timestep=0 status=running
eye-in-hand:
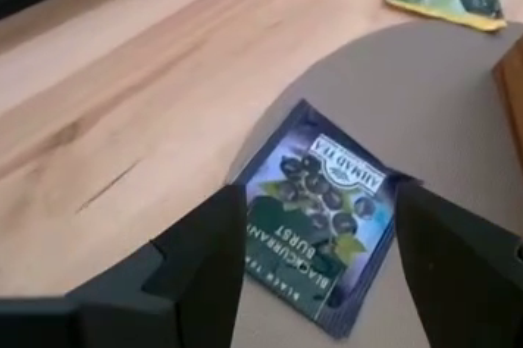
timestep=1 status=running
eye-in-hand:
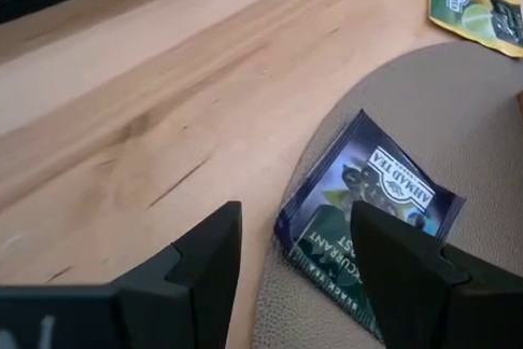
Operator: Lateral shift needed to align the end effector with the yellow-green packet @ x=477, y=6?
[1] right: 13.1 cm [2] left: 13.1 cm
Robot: [1]
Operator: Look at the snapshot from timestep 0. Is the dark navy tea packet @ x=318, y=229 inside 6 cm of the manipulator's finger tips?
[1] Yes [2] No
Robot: [2]
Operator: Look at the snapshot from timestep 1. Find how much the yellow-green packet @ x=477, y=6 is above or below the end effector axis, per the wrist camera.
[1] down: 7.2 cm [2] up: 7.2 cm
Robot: [2]
